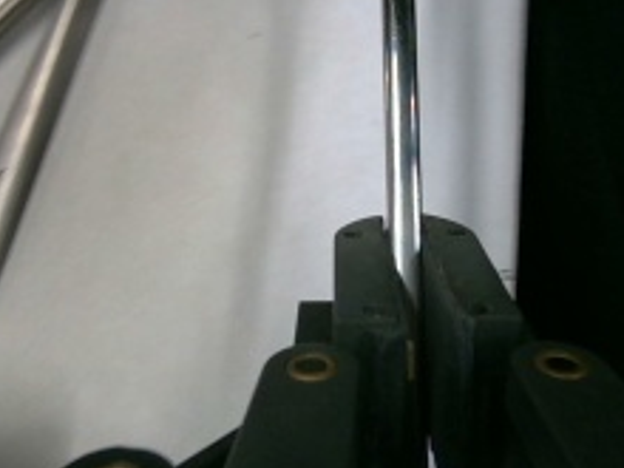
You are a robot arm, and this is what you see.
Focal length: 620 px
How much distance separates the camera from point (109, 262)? Roughly 6.4 in.
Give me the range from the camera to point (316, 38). Roughly 7.0 in.
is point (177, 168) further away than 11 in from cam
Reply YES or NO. NO.
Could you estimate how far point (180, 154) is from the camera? Roughly 6.7 in.
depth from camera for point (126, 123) Roughly 6.9 in.
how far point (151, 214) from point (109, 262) Roughly 0.6 in.
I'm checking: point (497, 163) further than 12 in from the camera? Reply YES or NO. NO.
